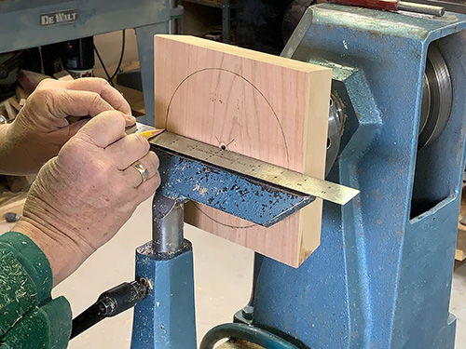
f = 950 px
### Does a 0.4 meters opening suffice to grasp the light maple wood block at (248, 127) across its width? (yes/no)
Yes

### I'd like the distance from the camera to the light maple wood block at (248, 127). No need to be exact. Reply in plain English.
The camera sees the light maple wood block at (248, 127) at a depth of 0.92 meters.

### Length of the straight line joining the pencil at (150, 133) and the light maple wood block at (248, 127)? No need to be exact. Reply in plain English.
The pencil at (150, 133) and the light maple wood block at (248, 127) sit about 0.12 meters from each other.

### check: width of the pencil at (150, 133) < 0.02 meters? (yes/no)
Yes

